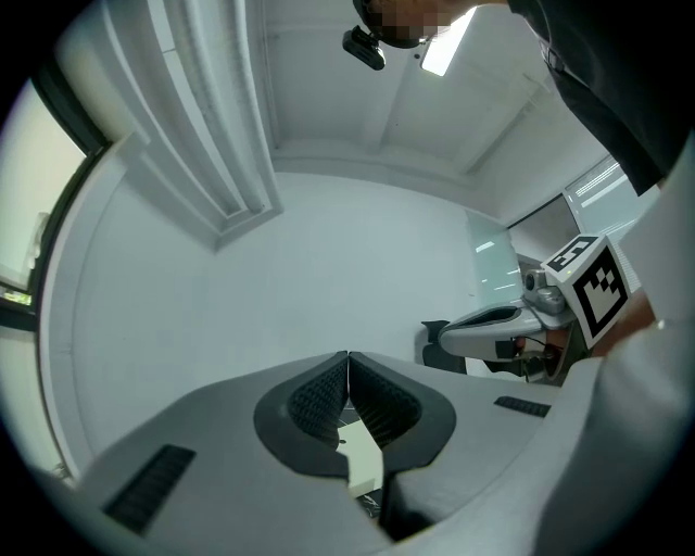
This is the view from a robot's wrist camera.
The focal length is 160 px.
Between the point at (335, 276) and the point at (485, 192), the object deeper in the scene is the point at (485, 192).
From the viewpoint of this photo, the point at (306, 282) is 125 cm away.
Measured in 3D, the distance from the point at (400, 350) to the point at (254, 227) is 163 cm.
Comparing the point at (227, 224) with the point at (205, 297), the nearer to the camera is the point at (205, 297).
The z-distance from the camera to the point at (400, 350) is 120 cm.
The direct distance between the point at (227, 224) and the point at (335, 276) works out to 108 cm.
